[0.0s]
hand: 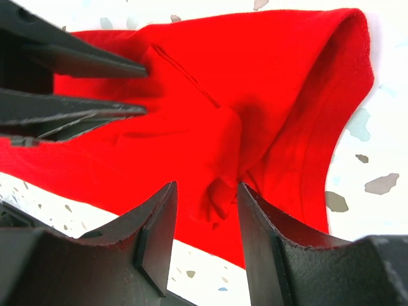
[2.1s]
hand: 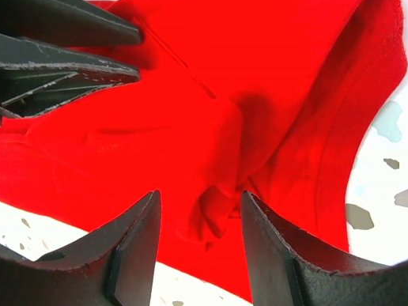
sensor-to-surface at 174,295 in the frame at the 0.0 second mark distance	372 mm
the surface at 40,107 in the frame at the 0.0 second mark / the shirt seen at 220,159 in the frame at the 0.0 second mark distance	114 mm
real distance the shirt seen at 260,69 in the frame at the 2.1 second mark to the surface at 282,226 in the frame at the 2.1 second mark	101 mm
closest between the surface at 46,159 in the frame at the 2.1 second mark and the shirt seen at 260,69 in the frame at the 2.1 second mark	the shirt seen at 260,69 in the frame at the 2.1 second mark
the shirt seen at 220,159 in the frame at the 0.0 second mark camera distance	167 mm
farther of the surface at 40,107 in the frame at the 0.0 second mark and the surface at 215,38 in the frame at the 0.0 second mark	the surface at 215,38 in the frame at the 0.0 second mark
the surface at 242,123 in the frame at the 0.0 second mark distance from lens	183 mm
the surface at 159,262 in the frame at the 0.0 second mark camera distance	97 mm
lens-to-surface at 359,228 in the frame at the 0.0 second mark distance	188 mm
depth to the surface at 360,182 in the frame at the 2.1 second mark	180 mm
